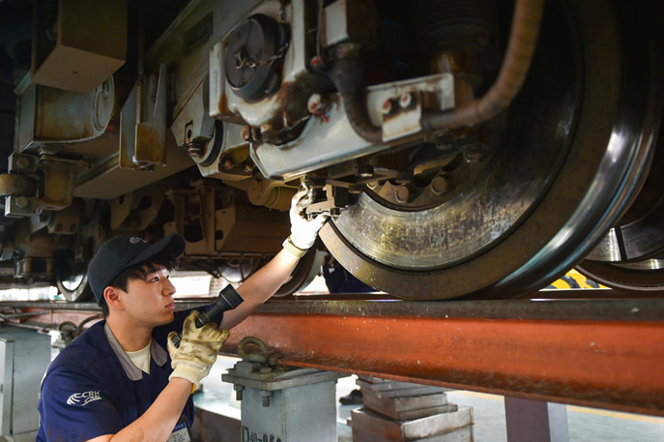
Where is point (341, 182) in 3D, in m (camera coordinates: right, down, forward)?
(0.03, -0.11, 1.38)

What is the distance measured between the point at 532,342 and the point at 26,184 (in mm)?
2728

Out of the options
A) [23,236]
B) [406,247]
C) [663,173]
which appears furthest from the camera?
[23,236]

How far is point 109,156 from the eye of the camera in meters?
2.63

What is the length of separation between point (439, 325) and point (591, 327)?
0.36 m

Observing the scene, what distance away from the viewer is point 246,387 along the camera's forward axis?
165 cm

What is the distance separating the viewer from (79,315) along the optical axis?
3453mm

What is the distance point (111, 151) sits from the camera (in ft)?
8.50

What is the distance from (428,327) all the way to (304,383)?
20.1 inches

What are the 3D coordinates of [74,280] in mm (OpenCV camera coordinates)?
(-2379, 555, 4609)

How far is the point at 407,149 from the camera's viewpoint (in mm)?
1323

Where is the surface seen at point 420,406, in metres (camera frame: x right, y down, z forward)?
(0.64, 1.35, 3.70)

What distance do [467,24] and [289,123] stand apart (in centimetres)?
43

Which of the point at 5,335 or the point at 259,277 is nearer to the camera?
the point at 259,277

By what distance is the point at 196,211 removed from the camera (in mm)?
3421

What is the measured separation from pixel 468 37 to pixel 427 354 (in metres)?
0.75

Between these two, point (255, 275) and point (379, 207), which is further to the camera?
point (255, 275)

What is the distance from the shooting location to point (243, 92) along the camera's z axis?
3.90 feet

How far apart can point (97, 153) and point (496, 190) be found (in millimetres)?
2128

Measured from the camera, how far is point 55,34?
183 cm

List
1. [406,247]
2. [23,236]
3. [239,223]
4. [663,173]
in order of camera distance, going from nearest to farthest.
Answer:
[406,247]
[663,173]
[239,223]
[23,236]

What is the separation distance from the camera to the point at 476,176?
4.53 feet

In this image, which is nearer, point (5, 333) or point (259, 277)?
point (259, 277)
